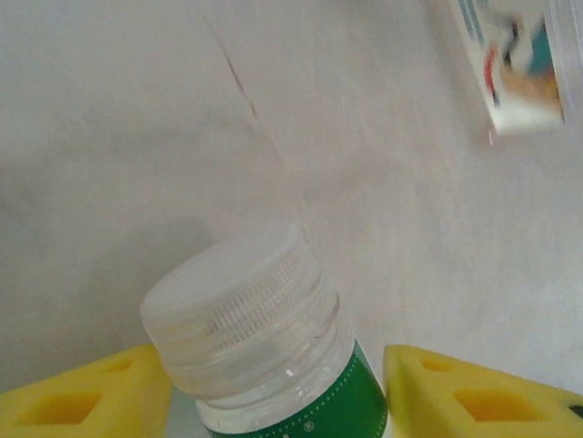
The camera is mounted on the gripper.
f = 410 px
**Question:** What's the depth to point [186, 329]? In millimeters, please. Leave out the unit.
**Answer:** 74

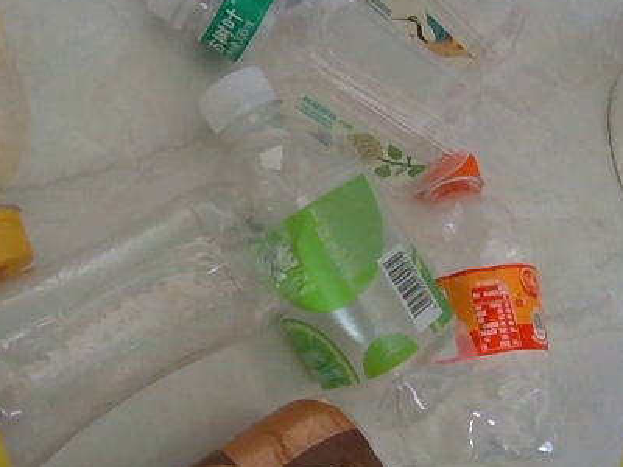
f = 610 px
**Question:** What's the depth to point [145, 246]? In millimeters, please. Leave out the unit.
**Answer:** 213

